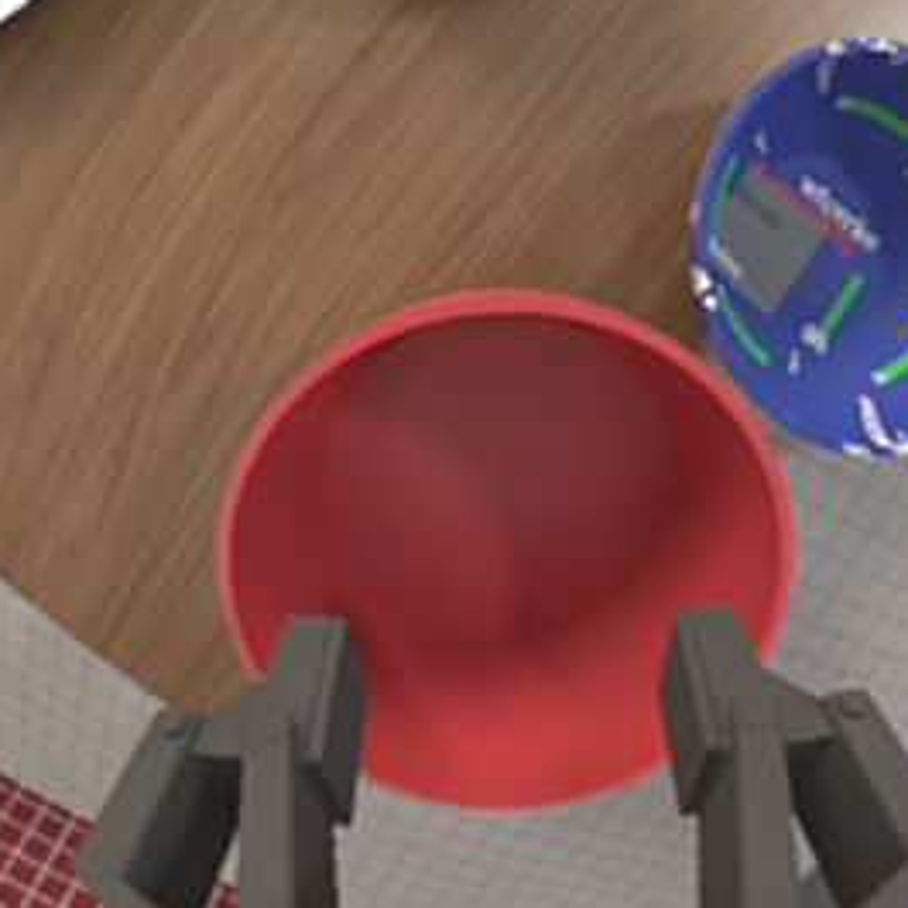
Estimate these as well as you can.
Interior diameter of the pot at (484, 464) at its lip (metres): 0.12
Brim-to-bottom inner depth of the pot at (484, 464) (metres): 0.07
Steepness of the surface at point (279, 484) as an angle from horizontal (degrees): 84
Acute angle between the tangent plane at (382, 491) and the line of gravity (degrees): 90
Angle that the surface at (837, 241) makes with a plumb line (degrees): 90
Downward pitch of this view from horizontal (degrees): 72
